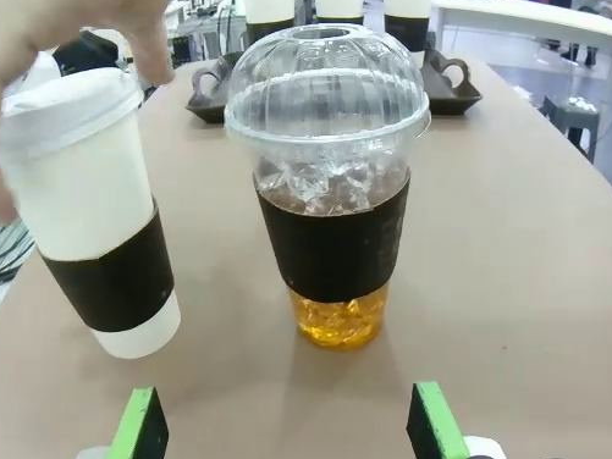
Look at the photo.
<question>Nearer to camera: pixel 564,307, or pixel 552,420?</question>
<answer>Pixel 552,420</answer>
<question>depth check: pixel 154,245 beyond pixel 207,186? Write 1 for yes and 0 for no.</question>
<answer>0</answer>
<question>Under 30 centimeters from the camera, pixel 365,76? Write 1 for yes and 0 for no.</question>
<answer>1</answer>
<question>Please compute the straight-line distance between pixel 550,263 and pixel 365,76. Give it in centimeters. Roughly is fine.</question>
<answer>24 centimeters</answer>
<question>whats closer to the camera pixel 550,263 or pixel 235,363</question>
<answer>Pixel 235,363</answer>
